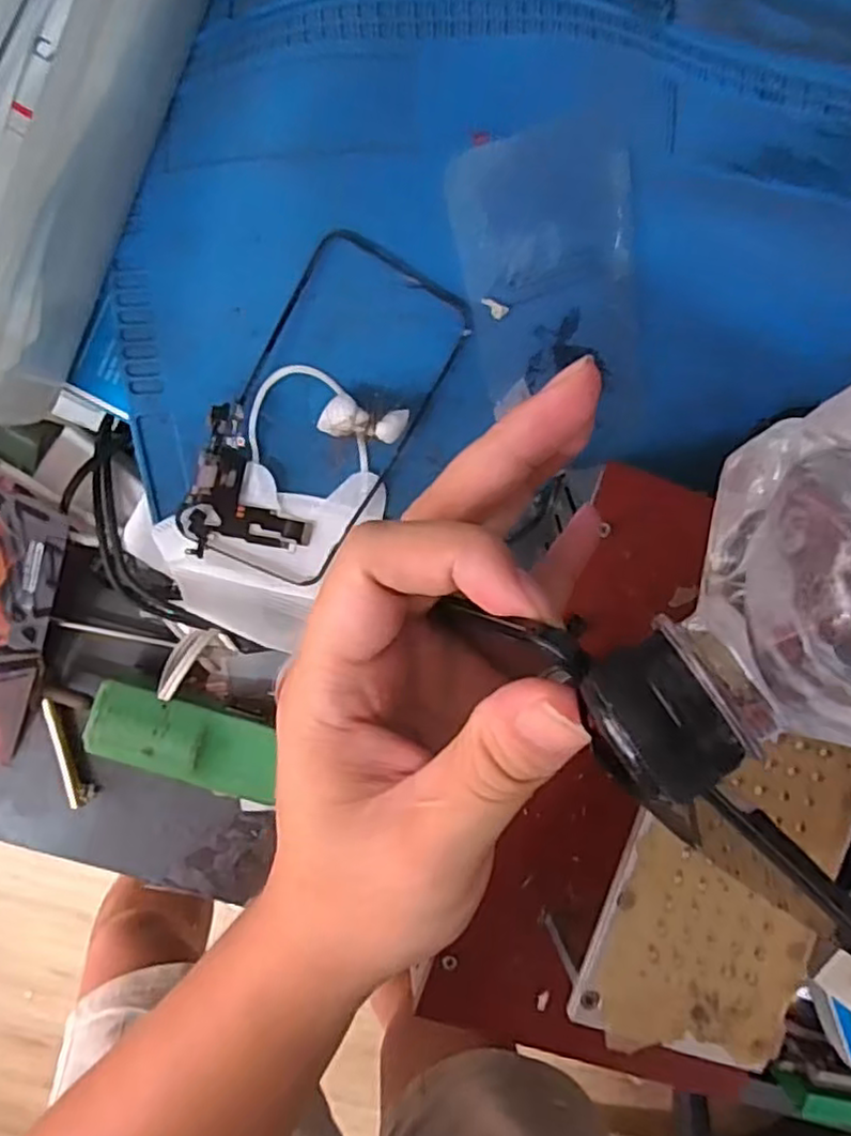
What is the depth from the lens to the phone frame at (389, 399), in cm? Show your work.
Edge pixels: (396, 255), (236, 573)
Real size across the line of sight ≈ 15.9 cm
Size in pixels = √((396 - 236)² + (573 - 255)²) = 356 px
Focal length ≈ 720 px
Distance from the camera = focal length × real size / size in pixels = 720 × 15.9 / 356 = 32.2 cm
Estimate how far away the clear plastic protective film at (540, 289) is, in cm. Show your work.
Edge pixels: (579, 122), (592, 458)
Real size across the line of sight ≈ 15.1 cm
Size in pixels = √((592 - 579)² + (458 - 122)²) = 336 px
Distance from the camera = focal length × real size / size in pixels = 720 × 15.1 / 336 = 32.4 cm
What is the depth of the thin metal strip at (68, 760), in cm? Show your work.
Edge pixels: (50, 696), (82, 808)
Real size across the line of sight ≈ 6.0 cm
Size in pixels = √((82 - 50)² + (808 - 696)²) = 116 px
Distance from the camera = focal length × real size / size in pixels = 720 × 6.0 / 116 = 37.2 cm
